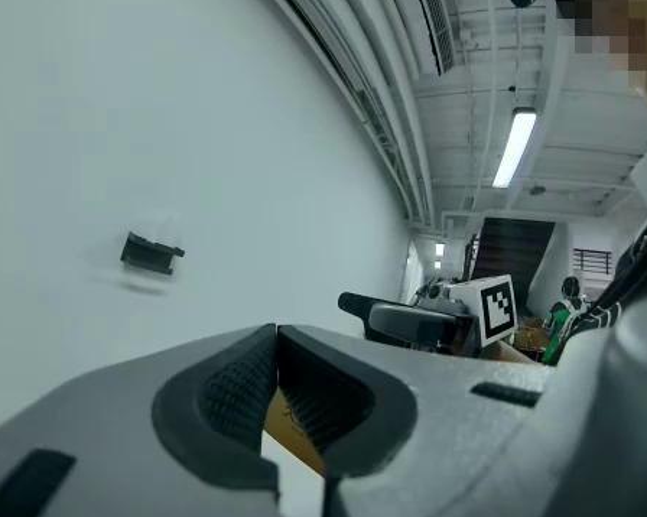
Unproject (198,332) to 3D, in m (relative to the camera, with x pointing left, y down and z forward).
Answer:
(0.489, 0.322, 0.785)

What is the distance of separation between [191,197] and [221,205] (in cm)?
14.0

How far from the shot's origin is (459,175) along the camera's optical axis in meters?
2.789

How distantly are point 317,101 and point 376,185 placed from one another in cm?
131.0

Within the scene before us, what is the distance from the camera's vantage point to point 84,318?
408mm

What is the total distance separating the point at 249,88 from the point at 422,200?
2.965 metres

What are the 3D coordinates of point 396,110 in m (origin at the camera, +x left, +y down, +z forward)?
(-0.645, -1.154, 1.530)

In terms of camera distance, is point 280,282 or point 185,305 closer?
point 185,305

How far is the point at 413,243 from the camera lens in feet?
16.795

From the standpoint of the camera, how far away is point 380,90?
1333 mm

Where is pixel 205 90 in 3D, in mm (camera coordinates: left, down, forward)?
(432, -654, 605)

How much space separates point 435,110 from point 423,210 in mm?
1755

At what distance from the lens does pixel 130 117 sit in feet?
1.349

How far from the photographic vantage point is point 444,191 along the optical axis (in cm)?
324.9

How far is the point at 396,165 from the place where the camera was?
8.075 feet

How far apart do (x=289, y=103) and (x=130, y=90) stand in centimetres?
85.3

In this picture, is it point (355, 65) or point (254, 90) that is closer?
point (254, 90)

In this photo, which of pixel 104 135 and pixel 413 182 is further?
pixel 413 182

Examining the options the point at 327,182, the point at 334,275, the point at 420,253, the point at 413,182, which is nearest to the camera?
the point at 327,182

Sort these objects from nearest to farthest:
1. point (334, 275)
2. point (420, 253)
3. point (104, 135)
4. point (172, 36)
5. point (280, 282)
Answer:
point (104, 135), point (172, 36), point (280, 282), point (334, 275), point (420, 253)

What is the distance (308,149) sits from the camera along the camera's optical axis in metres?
1.238

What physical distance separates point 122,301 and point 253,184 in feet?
2.347

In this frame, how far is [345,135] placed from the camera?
1647 millimetres
